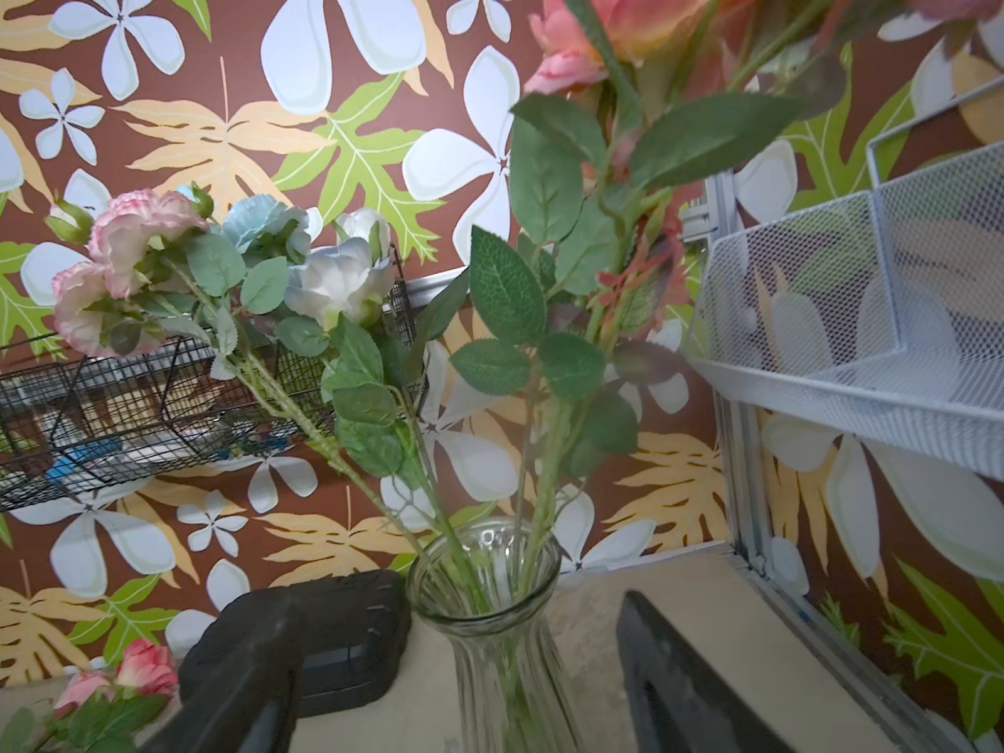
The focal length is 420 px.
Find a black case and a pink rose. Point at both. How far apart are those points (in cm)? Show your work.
Black case: at (355, 610), depth ≈ 48.8 cm
Pink rose: at (142, 215), depth ≈ 27.0 cm
Gap across the image ≈ 35.8 cm
Depth gap = 48.8 − 27.0 = 21.8 cm
Distance = √(gap across the image² + depth gap²) = √(35.8² + 21.8²) = 41.9 cm
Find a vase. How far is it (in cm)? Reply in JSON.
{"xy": [480, 600], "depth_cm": 25.7}
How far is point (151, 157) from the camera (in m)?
0.504
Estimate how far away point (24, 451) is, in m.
0.583
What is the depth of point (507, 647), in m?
0.250
